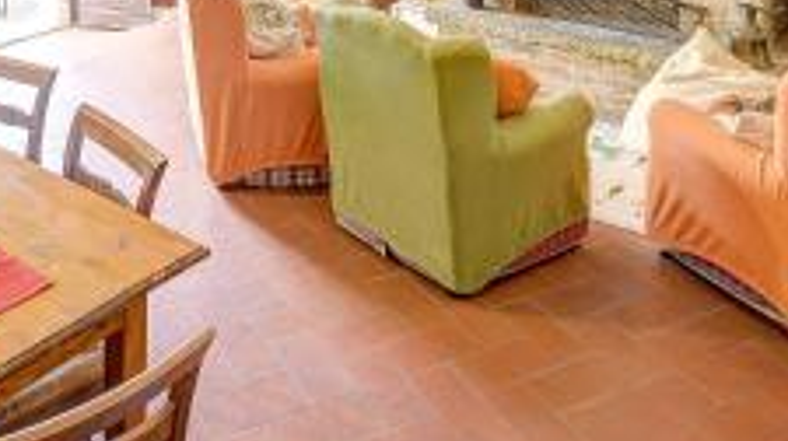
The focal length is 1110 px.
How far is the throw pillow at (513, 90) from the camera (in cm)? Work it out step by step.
Edge pixels: (503, 57), (503, 118)
Actual size ≈ 22.3 cm
Size in pixels = 118 − 57 = 61 px
Depth = focal length × actual size / size in pixels = 1110 × 22.3 / 61 = 405.8 cm
